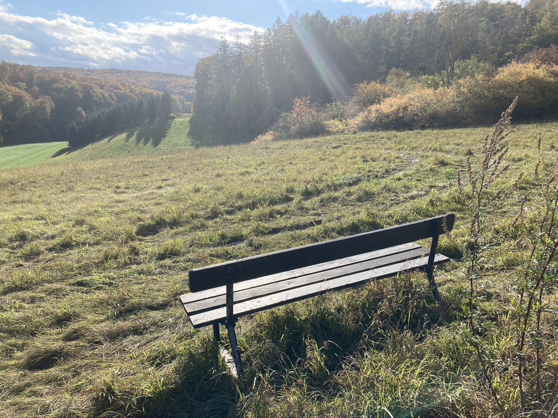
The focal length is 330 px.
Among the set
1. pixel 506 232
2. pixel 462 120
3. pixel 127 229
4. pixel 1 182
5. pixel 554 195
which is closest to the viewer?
pixel 554 195

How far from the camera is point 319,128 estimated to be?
24188 millimetres

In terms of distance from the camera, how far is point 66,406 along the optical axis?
235 cm

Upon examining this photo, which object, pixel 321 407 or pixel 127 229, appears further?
pixel 127 229

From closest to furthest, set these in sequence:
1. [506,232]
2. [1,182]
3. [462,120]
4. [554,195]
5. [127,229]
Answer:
[554,195] → [506,232] → [127,229] → [1,182] → [462,120]

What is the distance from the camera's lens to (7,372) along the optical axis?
2.79 meters

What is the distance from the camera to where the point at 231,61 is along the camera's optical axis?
61719 millimetres

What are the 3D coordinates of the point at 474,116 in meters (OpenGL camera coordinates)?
(10.47, 4.97, -17.41)

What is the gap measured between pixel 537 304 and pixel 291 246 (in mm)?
3699

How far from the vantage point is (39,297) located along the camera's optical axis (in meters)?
4.05

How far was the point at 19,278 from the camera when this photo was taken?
14.5 feet

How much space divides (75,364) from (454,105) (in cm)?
2004

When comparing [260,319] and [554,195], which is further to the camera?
[260,319]

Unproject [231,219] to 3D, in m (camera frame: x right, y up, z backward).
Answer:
(-0.98, -0.21, -6.77)

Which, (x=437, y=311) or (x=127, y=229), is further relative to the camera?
(x=127, y=229)

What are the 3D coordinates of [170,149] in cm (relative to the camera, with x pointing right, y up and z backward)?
(-1465, 801, -4409)

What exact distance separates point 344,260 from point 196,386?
200 cm

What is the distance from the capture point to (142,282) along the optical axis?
14.5ft

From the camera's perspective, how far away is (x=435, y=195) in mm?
6633

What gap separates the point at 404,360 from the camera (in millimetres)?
2443

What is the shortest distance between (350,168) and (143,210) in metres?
5.80

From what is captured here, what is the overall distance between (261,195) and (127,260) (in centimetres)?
356

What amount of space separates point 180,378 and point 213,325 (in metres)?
0.53
